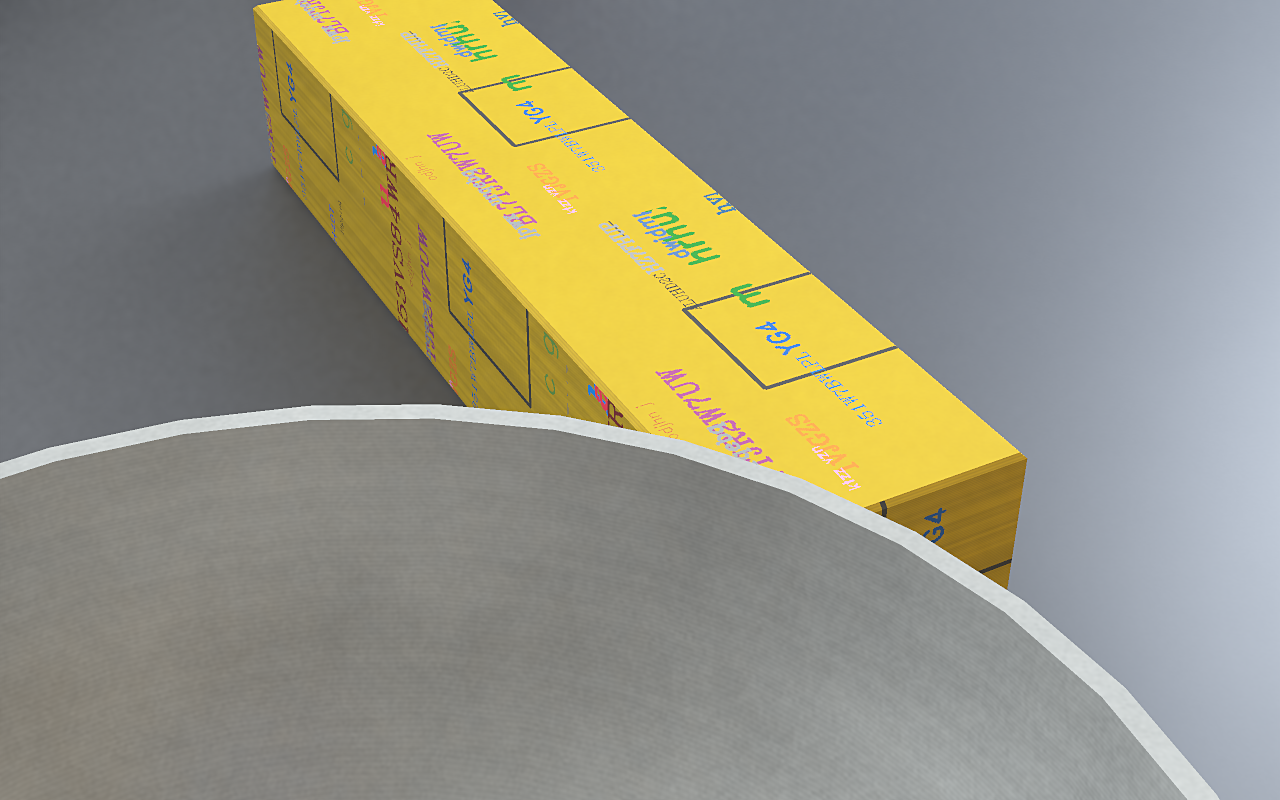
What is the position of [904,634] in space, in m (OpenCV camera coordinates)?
(0.030, 0.027, 0.216)

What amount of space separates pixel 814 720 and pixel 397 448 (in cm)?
6.0

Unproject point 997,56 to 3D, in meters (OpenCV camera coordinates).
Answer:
(0.086, -0.082, 0.456)

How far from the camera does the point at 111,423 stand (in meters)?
0.33

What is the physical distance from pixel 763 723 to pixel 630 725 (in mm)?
18

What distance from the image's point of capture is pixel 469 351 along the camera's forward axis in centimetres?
32.7

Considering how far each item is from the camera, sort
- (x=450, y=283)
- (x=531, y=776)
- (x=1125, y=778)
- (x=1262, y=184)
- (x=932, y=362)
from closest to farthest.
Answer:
(x=1125, y=778)
(x=531, y=776)
(x=450, y=283)
(x=932, y=362)
(x=1262, y=184)

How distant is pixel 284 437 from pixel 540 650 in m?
0.04

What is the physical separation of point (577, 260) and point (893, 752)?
11.5 centimetres

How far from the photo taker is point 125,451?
228mm

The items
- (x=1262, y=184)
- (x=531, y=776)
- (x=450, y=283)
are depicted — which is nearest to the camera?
(x=531, y=776)

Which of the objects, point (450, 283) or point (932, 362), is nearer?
point (450, 283)

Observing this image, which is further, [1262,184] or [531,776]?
[1262,184]

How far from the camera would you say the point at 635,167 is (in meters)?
0.33

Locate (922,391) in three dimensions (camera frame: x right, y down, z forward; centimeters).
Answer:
(4.1, -0.1, 27.8)

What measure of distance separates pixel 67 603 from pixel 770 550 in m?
0.09

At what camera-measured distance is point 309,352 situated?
1.153 feet

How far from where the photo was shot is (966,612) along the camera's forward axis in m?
0.21

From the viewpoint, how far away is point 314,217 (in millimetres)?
392

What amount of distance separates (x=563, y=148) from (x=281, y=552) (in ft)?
0.40

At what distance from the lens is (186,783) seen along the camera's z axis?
9.29 inches

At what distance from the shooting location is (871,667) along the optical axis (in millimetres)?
220
